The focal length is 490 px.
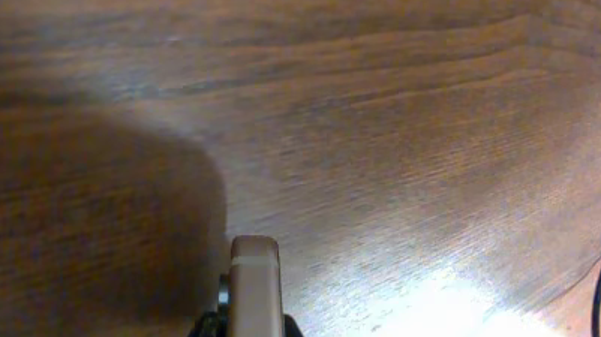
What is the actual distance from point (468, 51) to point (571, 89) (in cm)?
7.6

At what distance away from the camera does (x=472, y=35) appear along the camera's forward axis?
114 mm

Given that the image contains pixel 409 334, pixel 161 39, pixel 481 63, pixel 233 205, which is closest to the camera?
pixel 161 39

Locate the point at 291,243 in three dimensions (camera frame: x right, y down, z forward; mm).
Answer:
(-2, 16, 104)

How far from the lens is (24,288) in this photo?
0.216 feet

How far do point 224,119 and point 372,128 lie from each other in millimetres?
39

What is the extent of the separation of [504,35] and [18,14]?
11.0 cm

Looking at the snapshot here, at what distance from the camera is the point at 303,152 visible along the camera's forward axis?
93mm

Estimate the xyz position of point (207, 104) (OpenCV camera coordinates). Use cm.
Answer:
(-1.4, -1.0, 7.3)

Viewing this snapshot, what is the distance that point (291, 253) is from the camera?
0.347 ft

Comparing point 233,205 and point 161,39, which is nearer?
point 161,39

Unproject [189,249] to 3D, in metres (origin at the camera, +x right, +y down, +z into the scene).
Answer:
(-0.020, 0.014, 0.084)

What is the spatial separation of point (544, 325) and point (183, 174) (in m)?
0.354

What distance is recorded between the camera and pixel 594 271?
0.381 meters

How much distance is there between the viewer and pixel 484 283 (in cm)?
21.0

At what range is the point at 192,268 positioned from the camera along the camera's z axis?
0.286 feet

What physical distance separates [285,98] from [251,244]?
0.026 m

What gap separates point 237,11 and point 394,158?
60 millimetres

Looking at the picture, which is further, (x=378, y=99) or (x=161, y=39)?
(x=378, y=99)

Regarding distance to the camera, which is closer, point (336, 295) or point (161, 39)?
point (161, 39)

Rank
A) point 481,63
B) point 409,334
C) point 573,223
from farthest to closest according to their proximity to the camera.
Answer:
point 573,223, point 409,334, point 481,63

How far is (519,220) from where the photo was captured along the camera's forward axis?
0.202 meters

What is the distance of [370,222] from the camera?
123 millimetres
